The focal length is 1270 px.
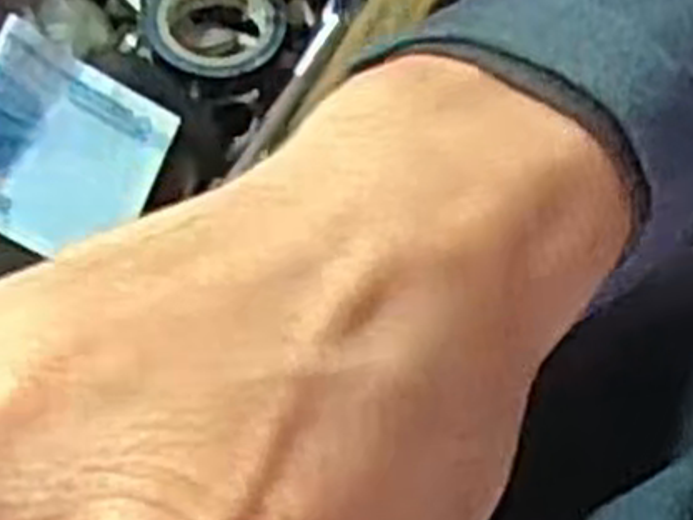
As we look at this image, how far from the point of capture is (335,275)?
0.621 feet

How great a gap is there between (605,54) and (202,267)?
9.8 cm

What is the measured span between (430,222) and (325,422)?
0.050 meters

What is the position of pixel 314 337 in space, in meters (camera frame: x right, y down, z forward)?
(-0.005, 0.011, 0.176)

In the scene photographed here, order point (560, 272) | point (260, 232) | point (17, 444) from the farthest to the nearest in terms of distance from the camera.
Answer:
1. point (560, 272)
2. point (260, 232)
3. point (17, 444)

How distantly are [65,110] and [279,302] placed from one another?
0.921 feet

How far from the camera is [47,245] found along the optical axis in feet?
1.402

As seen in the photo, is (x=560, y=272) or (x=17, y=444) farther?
(x=560, y=272)

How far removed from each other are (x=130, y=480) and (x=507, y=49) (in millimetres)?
129

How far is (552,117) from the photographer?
0.229 meters

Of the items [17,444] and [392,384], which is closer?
[17,444]

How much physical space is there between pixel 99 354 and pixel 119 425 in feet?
0.036

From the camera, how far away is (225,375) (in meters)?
0.163

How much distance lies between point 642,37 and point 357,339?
0.331 feet

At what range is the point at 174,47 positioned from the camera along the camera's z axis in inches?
19.36

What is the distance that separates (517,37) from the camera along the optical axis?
0.246 meters

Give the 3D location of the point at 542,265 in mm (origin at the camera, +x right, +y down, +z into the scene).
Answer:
(33, 1, 215)

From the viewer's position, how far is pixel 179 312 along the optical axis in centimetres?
17.1

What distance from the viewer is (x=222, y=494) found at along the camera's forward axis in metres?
0.149

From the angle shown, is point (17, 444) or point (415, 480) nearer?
point (17, 444)

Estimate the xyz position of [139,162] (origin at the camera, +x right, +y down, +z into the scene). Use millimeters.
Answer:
(-73, -34, 450)

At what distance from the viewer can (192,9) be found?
1.695 feet

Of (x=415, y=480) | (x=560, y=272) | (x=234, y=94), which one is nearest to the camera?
(x=415, y=480)
